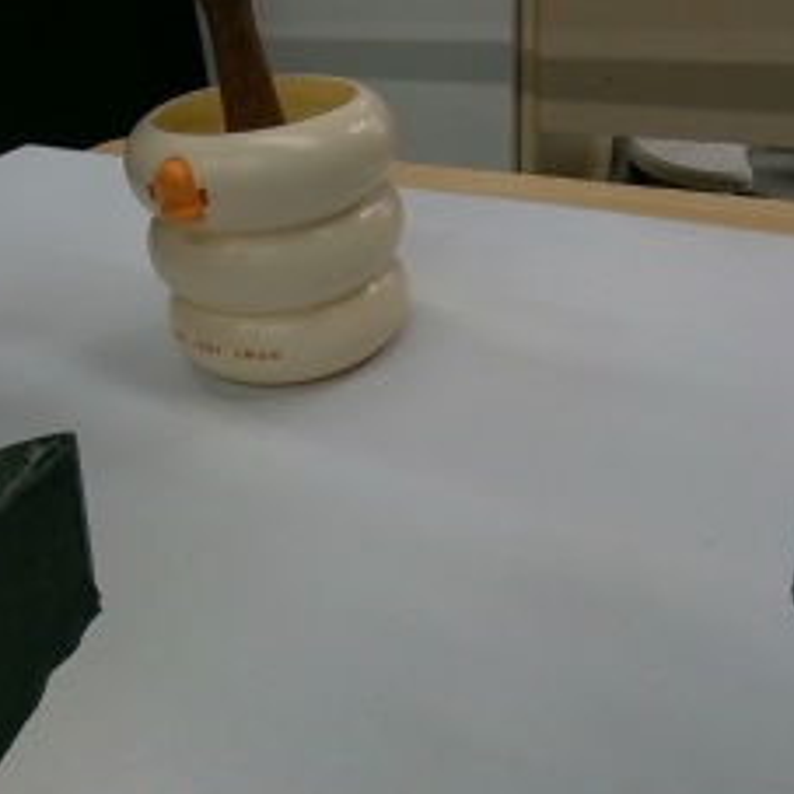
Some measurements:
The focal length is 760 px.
Find the true width of the cup at pixel (x=271, y=232). (in mm) Number only.
98
Please give distance of the cup at pixel (x=271, y=232) from the brush handle at pixel (x=236, y=54). (in mm) Number only.
71
